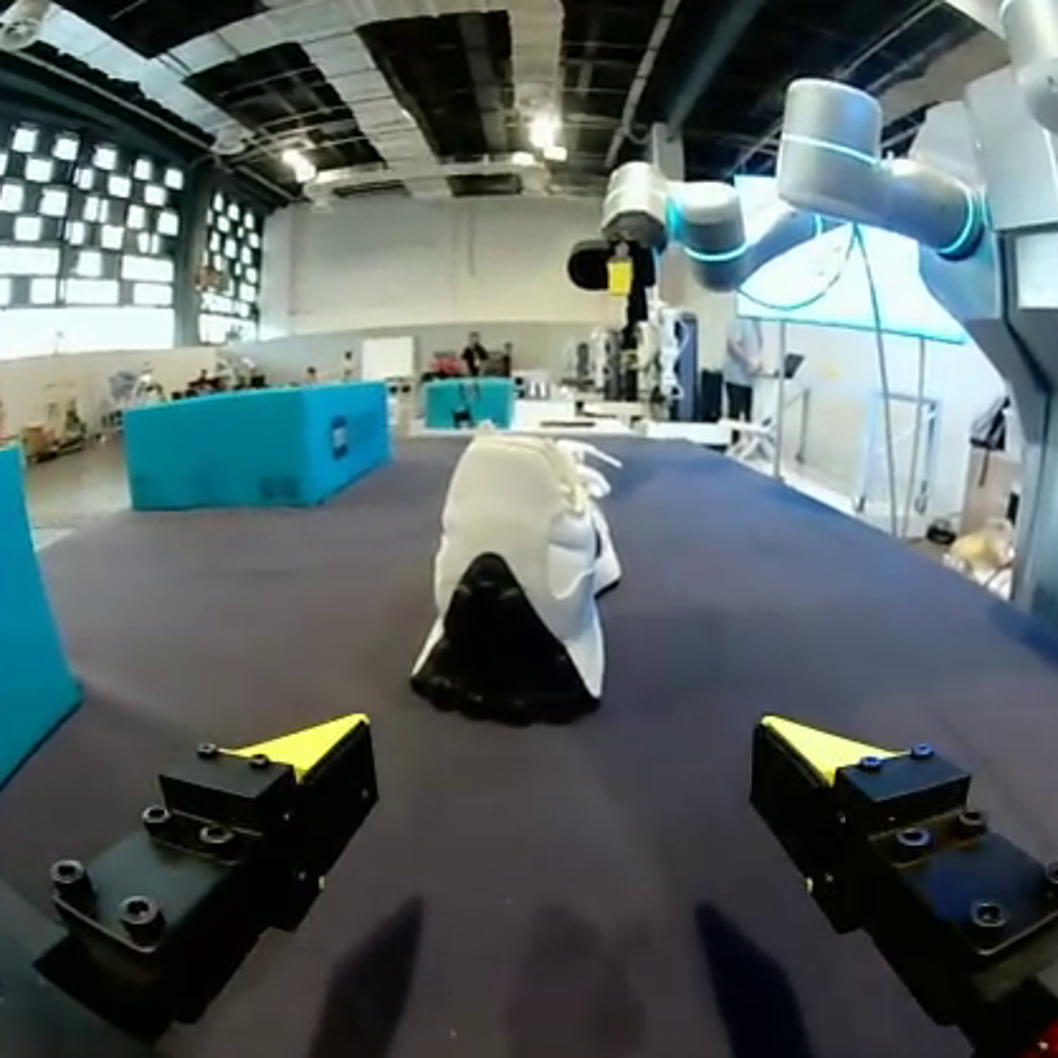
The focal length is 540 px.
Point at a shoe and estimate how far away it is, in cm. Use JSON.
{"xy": [515, 568], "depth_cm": 21.5}
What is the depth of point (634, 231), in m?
0.608
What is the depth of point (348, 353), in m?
6.255
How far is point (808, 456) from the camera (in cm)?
433.3
